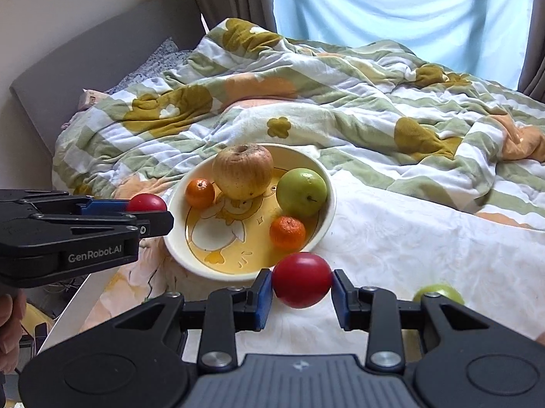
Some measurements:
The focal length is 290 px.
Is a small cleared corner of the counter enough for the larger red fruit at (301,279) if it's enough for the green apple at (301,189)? yes
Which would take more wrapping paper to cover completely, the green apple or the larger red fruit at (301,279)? the green apple
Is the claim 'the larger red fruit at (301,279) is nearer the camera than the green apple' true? yes
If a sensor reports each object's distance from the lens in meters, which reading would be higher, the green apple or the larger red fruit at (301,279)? the green apple
